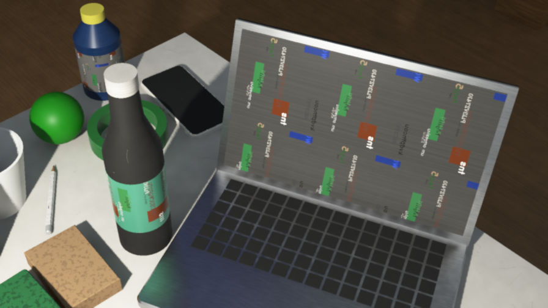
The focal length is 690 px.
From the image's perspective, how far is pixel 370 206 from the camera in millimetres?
798

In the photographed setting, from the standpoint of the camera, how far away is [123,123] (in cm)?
64.9

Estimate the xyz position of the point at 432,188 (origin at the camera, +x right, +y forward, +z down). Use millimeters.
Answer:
(175, 764, 38)

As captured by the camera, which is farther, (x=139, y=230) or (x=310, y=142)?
(x=310, y=142)

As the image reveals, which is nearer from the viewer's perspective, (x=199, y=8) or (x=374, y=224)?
(x=374, y=224)

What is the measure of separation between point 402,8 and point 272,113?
1.815m

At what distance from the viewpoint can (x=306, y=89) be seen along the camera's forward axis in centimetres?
77.1

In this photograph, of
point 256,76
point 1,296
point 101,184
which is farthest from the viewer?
point 101,184

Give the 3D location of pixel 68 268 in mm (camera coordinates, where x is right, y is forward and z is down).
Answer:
(-215, 725, 120)

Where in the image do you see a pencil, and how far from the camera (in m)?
[51,201], 0.810 m

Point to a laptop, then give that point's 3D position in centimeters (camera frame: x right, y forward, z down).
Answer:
[336,181], at (7.2, 80.0, 3.2)

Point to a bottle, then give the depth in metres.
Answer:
(96, 49), 0.895 metres

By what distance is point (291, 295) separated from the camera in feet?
2.364

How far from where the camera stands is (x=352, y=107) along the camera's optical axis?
29.95 inches

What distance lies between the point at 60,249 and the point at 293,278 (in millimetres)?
252

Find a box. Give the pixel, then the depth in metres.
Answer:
(73, 270), 0.723 metres

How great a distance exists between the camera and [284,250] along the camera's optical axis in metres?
0.761

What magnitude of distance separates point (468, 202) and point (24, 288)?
47.3cm

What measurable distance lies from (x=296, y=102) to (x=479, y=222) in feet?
3.710

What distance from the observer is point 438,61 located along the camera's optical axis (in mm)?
2260

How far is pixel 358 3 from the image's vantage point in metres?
2.500
